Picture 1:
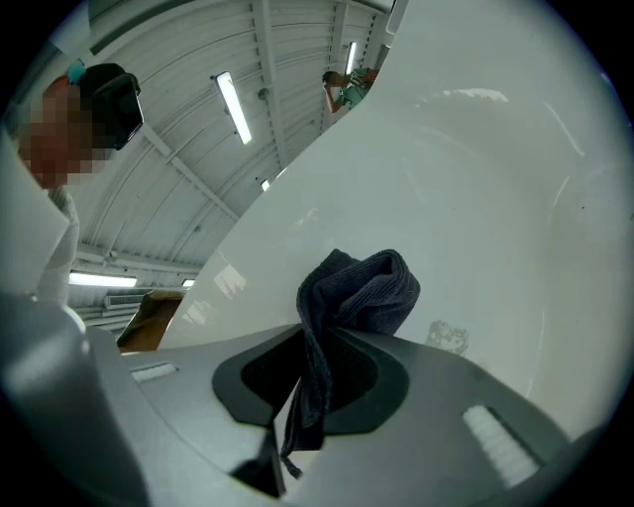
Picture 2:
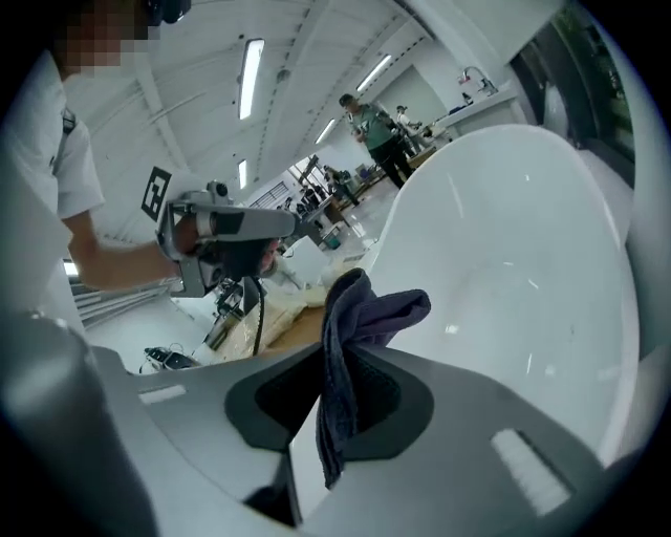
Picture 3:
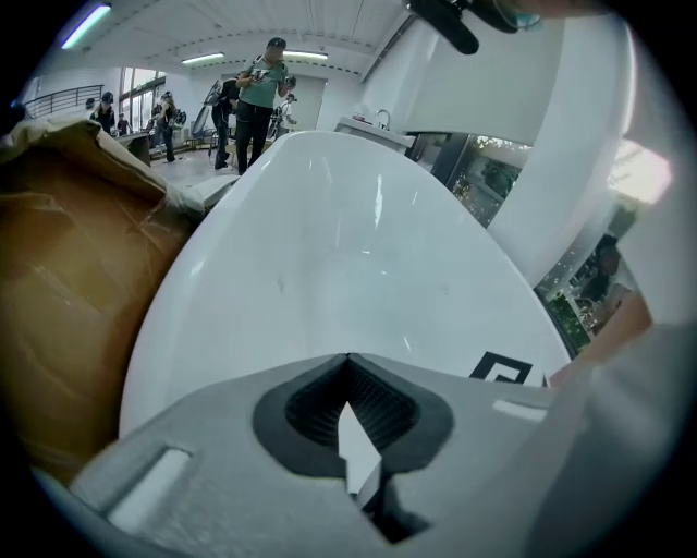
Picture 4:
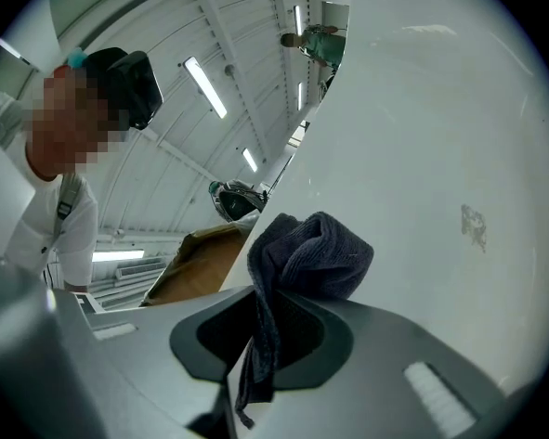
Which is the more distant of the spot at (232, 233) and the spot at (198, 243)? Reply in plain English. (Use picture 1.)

Comparing the spot at (232, 233) with the spot at (198, 243), the object at greater depth is the spot at (198, 243).

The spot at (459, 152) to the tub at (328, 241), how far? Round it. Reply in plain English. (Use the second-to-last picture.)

The distance separating the spot at (459, 152) and the tub at (328, 241) is roughly 1.2 meters.

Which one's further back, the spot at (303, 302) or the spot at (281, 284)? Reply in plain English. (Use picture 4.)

Between the spot at (303, 302) and the spot at (281, 284), the more distant from the lens is the spot at (281, 284).

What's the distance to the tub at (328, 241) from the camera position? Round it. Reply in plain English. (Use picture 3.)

From where the picture was taken, the tub at (328, 241) is about 0.8 meters away.

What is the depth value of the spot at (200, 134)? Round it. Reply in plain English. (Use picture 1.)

The depth of the spot at (200, 134) is 1.6 meters.

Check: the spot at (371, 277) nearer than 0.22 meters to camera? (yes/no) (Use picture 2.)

No

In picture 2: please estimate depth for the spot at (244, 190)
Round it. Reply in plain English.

The camera is separated from the spot at (244, 190) by 4.1 meters.

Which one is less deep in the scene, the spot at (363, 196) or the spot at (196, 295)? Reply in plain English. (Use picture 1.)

Between the spot at (363, 196) and the spot at (196, 295), the one more in the foreground is the spot at (196, 295).

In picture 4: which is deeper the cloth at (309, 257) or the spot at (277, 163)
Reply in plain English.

For the cloth at (309, 257) versus the spot at (277, 163), the deeper object is the spot at (277, 163).

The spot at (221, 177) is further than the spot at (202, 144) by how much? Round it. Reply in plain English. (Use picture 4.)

Relative to the spot at (202, 144), the spot at (221, 177) is further back by 1.3 meters.

